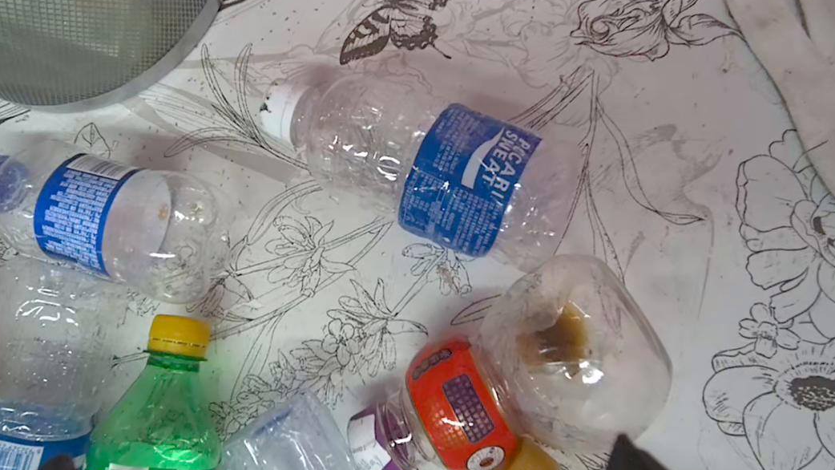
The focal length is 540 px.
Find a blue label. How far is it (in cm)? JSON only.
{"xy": [473, 154], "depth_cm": 24.6}
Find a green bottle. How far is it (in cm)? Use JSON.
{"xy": [152, 458], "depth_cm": 24.3}
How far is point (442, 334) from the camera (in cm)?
29.0
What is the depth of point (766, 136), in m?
0.29
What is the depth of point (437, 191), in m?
0.25
